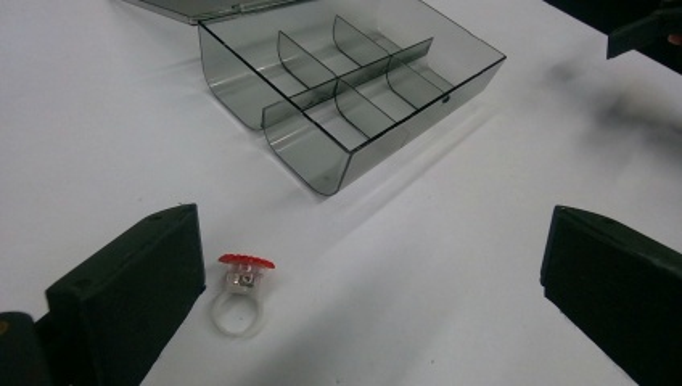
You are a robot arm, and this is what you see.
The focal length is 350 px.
**Question:** What's the camera's distance to the spot at (478, 98)? [m]
**Answer:** 0.30 metres

**Question:** Compare the depth of the spot at (628, 182) and the spot at (525, 253); which is closer to the camera?
**Answer:** the spot at (525, 253)

**Question:** Would you say the spot at (171, 357) or the spot at (356, 328) is farther from the camera?
**Answer:** the spot at (356, 328)

